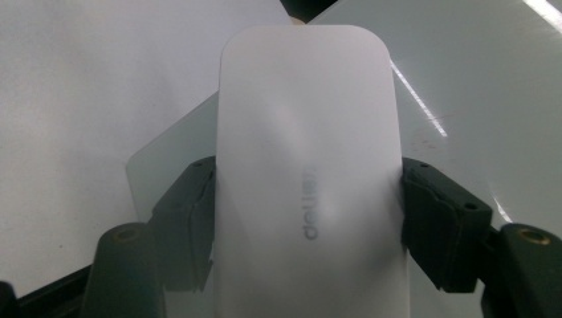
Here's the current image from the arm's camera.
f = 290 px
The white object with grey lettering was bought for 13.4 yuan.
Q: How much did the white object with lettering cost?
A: 13.4 yuan
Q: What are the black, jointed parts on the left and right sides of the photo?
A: Gripper fingers
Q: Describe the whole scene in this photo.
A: A smooth white object with grey lettering sits between two black gripper fingers. Behind it are a pale surface and a glossy grey-green area with bright reflections. A small dark patch shows at the top edge.
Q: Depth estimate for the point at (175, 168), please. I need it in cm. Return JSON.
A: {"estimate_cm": 16.8}
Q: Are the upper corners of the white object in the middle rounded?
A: Yes, its upper corners are rounded.
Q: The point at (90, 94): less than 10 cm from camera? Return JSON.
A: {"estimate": false}
